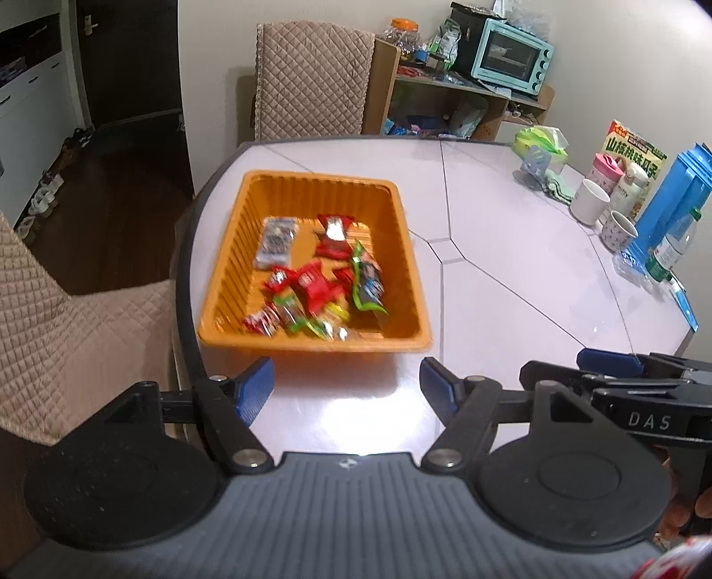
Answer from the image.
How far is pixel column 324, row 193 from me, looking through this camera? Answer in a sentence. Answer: Pixel column 324, row 193 is at a depth of 463 mm.
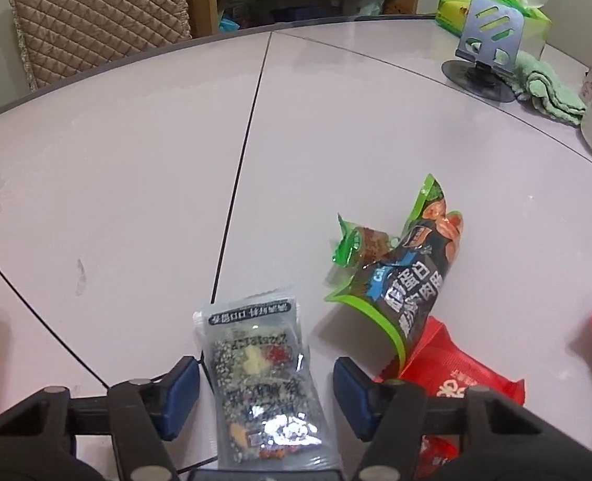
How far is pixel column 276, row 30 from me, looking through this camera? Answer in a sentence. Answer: Pixel column 276, row 30 is at a depth of 422 mm.
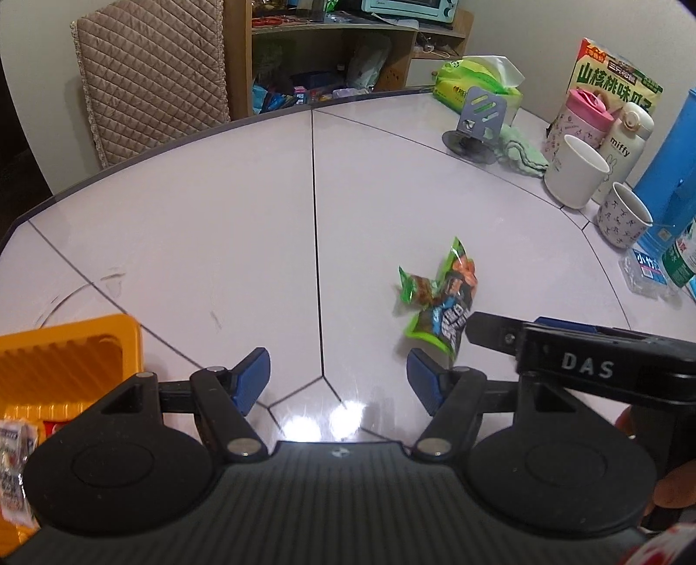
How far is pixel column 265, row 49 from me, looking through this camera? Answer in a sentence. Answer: Pixel column 265, row 49 is at a depth of 989 mm.
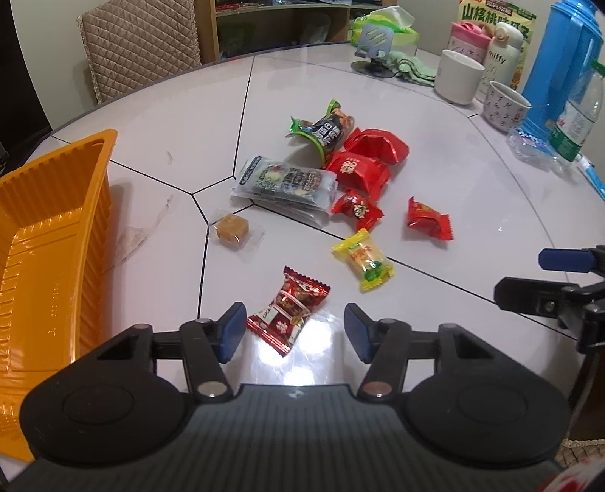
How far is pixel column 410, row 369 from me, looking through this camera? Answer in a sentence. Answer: Pixel column 410, row 369 is at a depth of 168 mm.
